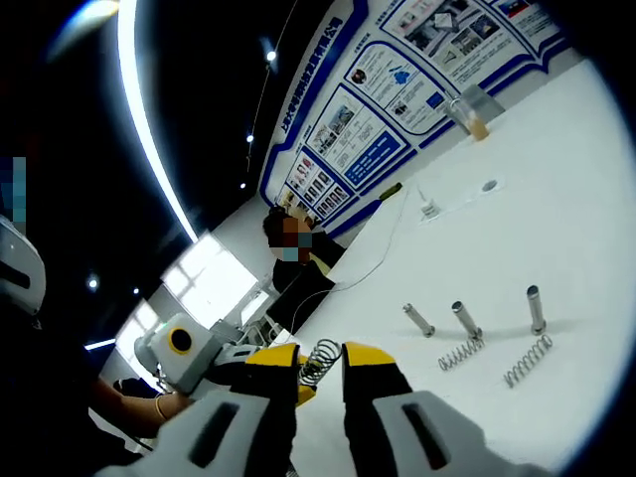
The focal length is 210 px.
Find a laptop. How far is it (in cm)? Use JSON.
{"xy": [310, 282], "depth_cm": 68.0}
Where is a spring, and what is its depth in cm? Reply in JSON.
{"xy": [471, 347], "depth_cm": 15.8}
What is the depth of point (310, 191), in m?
3.698
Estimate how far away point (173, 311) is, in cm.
373.7
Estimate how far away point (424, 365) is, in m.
0.193
